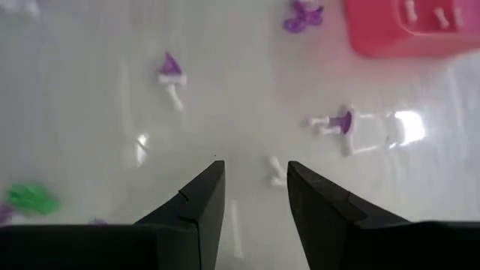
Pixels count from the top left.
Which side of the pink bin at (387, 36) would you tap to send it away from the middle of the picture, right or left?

Left.

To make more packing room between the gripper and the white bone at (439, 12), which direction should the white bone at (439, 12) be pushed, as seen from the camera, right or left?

Right.

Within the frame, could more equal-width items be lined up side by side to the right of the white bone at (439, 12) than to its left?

No.

